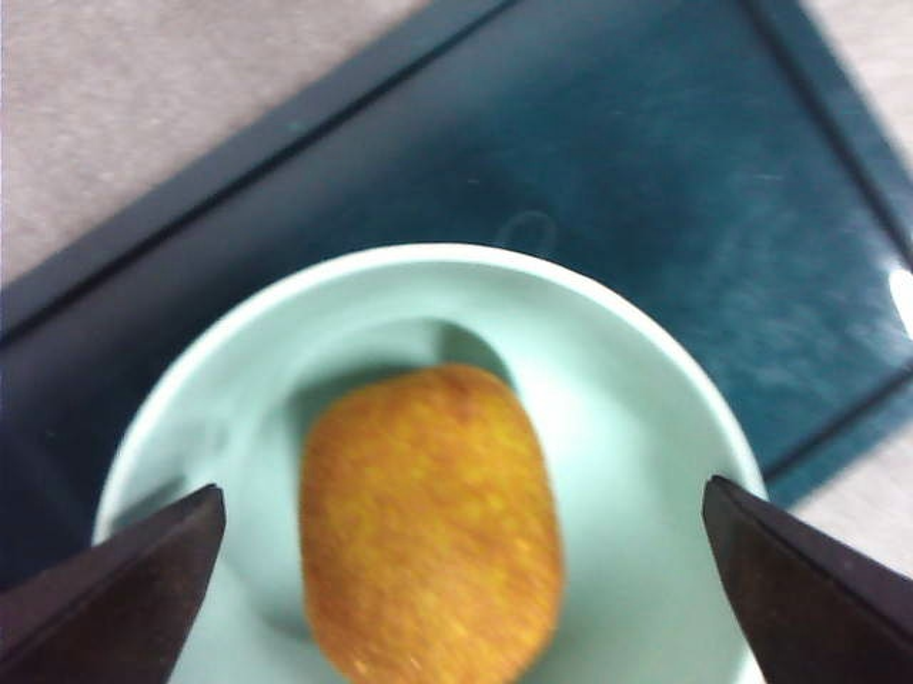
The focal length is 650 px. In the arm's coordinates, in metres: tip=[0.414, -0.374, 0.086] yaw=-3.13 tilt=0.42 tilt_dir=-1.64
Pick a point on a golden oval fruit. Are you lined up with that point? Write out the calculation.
Golden oval fruit: at (430, 520)
Spot straight below the gripper: (472, 495)
Offset right in the picture ≈ -0.008 m
Offset up in the picture ≈ -0.005 m
Picture right, in the arm's axes = (cos(yaw), sin(yaw)) = (cos(-3.13), sin(-3.13)) = (-1.000, -0.012)
Picture up, in the arm's axes = (-sin(yaw), cos(yaw)) = (0.012, -1.000)
Move = offset right × picture right + offset up × picture up = -0.008 × (-1.000, -0.012) + (-0.005) × (0.012, -1.000) = (0.008, 0.005) m
New position = tip + move = (0.414, -0.374) + (0.008, 0.005) = (0.422, -0.369) m
Distance to move = √(0.008² + 0.005²) = 0.009 m
Lined up (within 0.02 m)? 0.009 < 0.02, so yes
